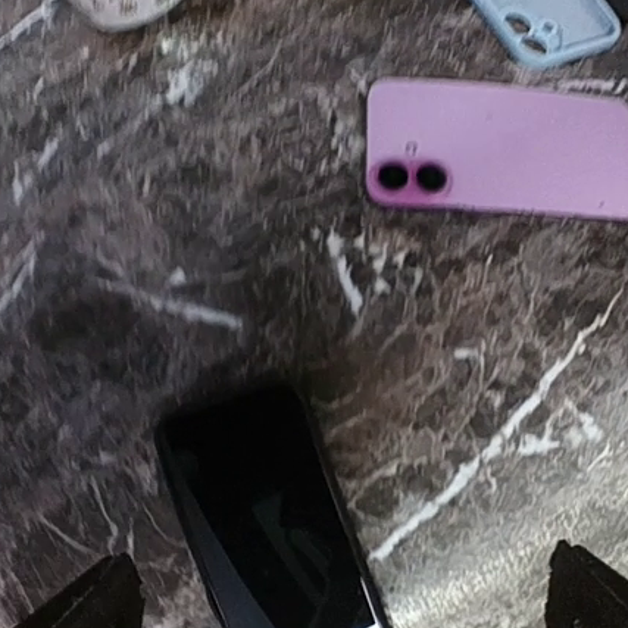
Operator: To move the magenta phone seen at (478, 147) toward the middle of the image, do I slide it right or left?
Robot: Left.
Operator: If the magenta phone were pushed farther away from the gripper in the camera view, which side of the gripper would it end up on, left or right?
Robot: Right.
